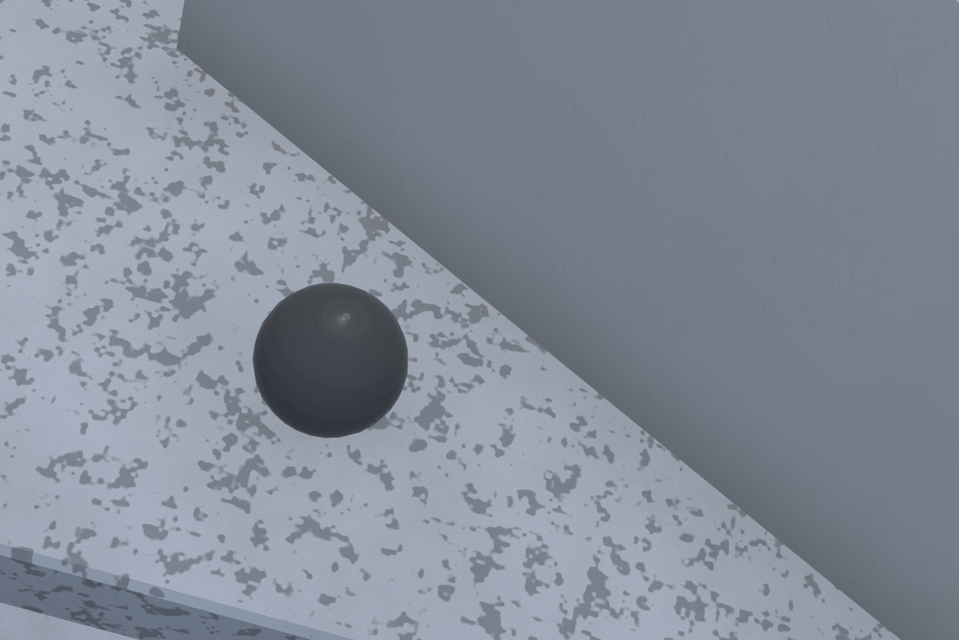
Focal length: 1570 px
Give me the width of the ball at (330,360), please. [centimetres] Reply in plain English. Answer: About 3.9 centimeters.
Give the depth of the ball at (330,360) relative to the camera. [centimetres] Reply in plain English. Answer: 38.5 centimeters, roughly.
